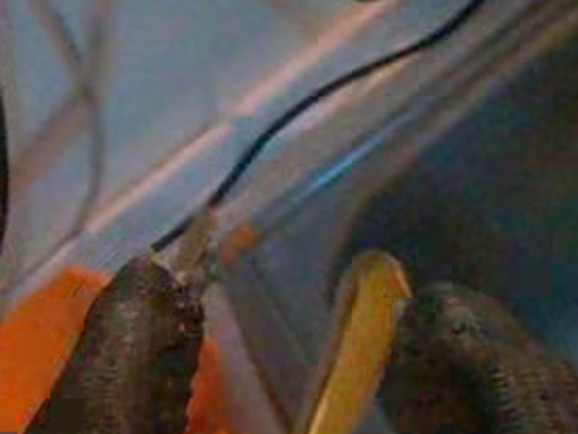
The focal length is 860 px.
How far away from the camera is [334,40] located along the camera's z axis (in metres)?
0.499

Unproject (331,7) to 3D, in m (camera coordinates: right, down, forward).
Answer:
(0.024, -0.120, 0.492)

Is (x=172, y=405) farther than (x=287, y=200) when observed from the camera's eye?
No

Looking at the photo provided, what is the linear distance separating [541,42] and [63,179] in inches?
10.87

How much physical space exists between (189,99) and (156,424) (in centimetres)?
43.7

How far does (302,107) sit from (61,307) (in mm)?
201

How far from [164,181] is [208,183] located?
27 mm

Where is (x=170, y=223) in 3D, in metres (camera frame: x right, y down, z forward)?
(-0.072, 0.005, 0.506)

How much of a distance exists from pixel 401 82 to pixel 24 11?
213mm

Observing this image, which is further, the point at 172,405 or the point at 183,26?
the point at 183,26

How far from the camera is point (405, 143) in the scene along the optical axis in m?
0.444

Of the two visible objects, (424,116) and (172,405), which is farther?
(424,116)

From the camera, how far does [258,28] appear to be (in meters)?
0.491

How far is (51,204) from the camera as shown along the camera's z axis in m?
0.498

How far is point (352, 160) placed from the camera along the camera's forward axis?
0.456 meters

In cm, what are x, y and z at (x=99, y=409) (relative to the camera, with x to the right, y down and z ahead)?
(-1.7, 1.7, 7.1)

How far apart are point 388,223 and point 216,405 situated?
141 millimetres

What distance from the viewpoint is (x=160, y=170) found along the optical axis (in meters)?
0.508

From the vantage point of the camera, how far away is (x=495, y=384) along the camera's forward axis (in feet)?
0.250

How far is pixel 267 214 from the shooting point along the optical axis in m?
0.461

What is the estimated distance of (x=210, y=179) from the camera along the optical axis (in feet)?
1.668
